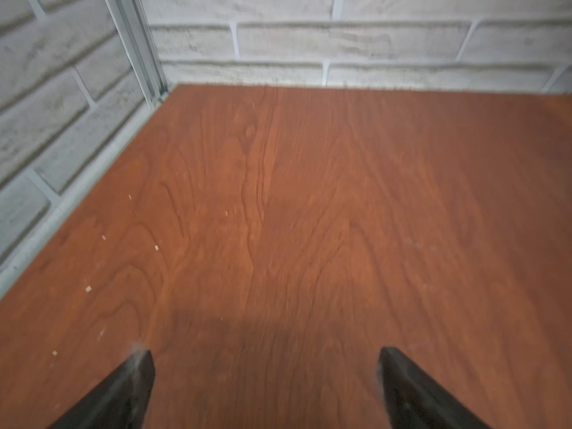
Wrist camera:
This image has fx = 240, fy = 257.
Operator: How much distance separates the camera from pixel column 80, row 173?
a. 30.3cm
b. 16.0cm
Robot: a
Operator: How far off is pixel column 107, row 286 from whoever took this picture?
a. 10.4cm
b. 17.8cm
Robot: b
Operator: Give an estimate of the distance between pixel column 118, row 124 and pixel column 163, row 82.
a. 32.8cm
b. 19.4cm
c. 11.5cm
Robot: c
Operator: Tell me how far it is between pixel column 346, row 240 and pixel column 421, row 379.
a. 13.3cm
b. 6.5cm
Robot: a
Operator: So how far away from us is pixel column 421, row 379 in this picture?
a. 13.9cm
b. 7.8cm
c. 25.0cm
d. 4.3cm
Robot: b
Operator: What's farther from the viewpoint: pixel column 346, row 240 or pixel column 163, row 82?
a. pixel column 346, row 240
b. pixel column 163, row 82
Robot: b
